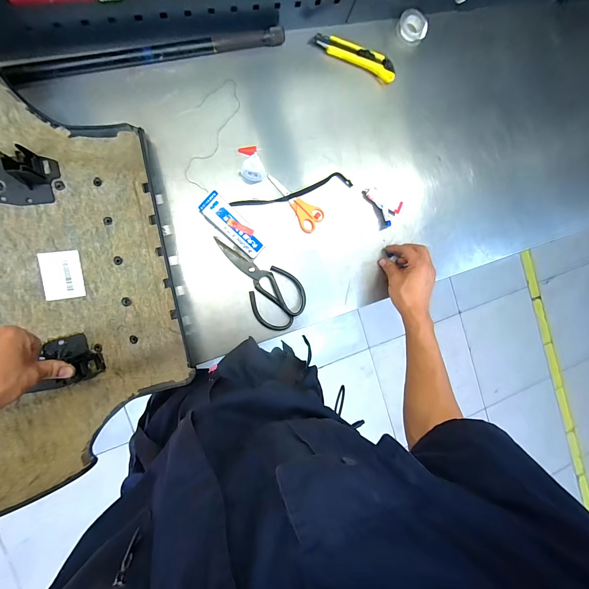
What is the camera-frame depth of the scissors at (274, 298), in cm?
50.9
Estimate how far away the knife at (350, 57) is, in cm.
52.4
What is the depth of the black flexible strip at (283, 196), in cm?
51.0
